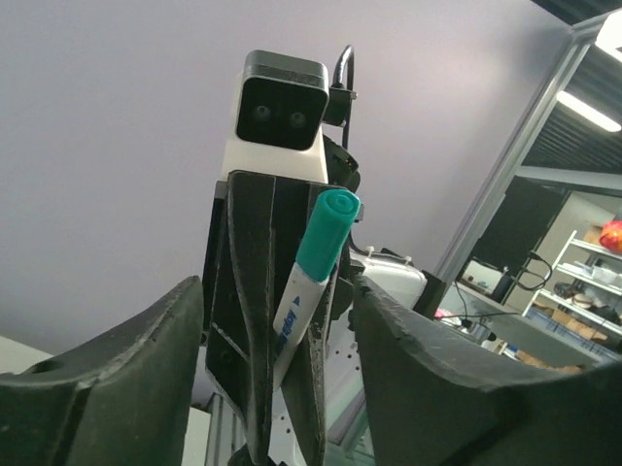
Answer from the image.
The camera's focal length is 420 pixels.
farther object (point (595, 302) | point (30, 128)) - Point (595, 302)
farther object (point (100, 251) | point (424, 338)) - Point (100, 251)
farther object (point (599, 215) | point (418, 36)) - Point (599, 215)
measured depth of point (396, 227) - 815 millimetres
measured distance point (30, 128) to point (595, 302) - 4552 millimetres
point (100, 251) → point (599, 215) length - 4843 millimetres
